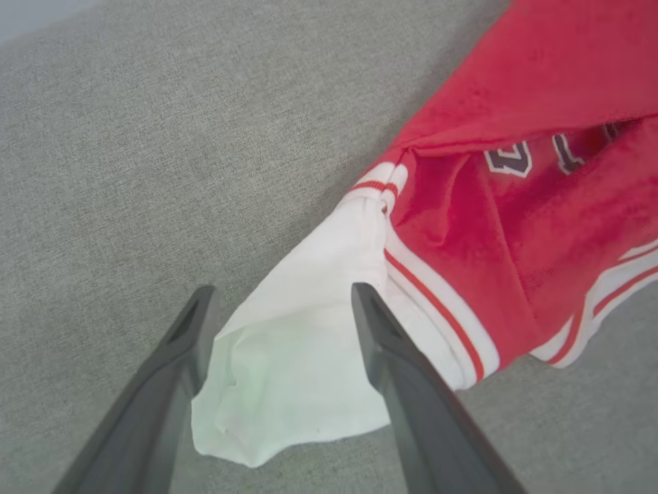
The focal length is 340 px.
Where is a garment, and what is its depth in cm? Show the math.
Position in the image: (539, 200)
Opposite edges: (402, 131), (549, 362)
Apparent size = sqrt((549 - 402)^2 + (362 - 131)^2) = 274 px
Real size ≈ 14.1 cm
Distance from the camera = focal length * real size / apparent size = 340 * 14.1 / 274 = 17.5 cm
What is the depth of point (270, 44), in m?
0.216
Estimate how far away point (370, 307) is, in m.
0.092
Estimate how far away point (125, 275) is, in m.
0.176
